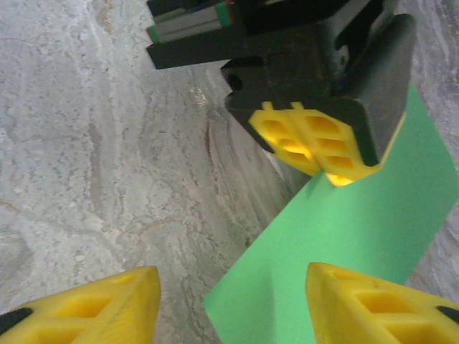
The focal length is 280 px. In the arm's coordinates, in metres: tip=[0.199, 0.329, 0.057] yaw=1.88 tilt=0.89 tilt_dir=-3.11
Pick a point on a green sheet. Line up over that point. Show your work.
Green sheet: pixel (333, 218)
Spot straight below the gripper: (205, 282)
Offset right in the picture ≈ 0.055 m
Offset up in the picture ≈ 0.028 m
Picture right, in the arm's axes = (cos(yaw), sin(yaw)) = (cos(1.88), sin(1.88)) = (-0.304, 0.953)
Picture up, in the arm's axes = (-sin(yaw), cos(yaw)) = (-0.953, -0.304)
Move = offset right × picture right + offset up × picture up = 0.055 × (-0.304, 0.953) + 0.028 × (-0.953, -0.304) = (-0.043, 0.044) m
Goal = tip + move = (0.199, 0.329) + (-0.043, 0.044) = (0.156, 0.373) m
Length of the move = √((-0.043)² + 0.044²) = 0.062 m
Lined up to begin with (within 0.02 m)? 0.062 ≥ 0.02, so no
